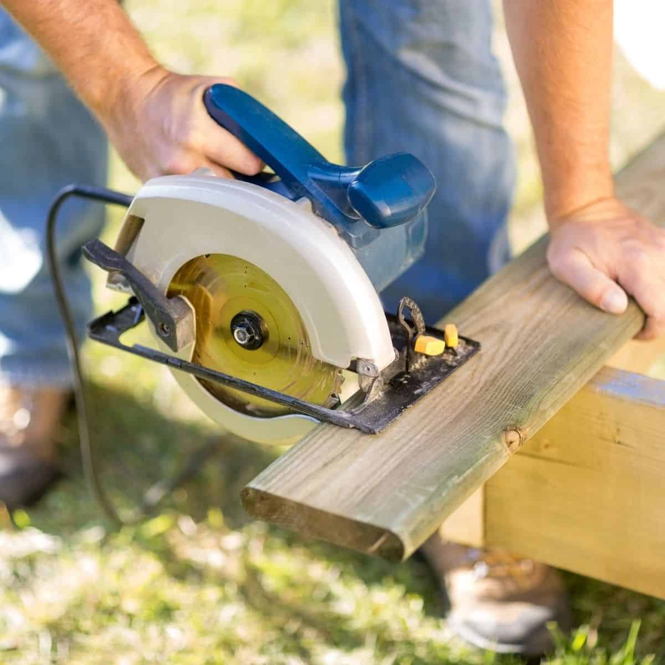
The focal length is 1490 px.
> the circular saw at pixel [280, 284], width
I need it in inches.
8.9
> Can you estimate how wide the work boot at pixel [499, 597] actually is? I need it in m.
0.090
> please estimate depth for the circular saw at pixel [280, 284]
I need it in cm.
103.7
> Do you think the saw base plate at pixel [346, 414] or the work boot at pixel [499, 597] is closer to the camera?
saw base plate
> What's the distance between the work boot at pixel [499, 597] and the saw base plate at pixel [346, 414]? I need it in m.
0.406
